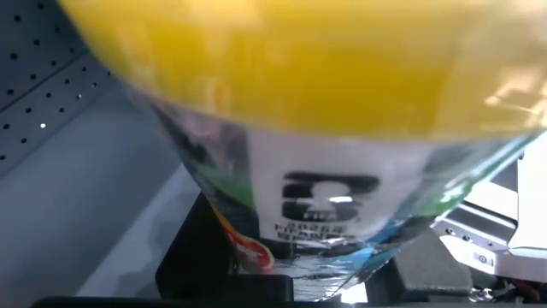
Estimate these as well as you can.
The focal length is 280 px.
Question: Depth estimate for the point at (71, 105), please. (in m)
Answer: Approximately 0.328 meters.

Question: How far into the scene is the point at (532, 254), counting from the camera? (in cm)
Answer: 33.8 centimeters or so.

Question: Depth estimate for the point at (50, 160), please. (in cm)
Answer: Maybe 30.4 centimeters.

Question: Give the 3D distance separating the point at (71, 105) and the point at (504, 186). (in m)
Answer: The distance is about 0.572 meters.

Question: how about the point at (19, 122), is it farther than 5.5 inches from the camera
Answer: yes

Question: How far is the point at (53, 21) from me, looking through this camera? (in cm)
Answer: The depth is 27.8 centimeters.

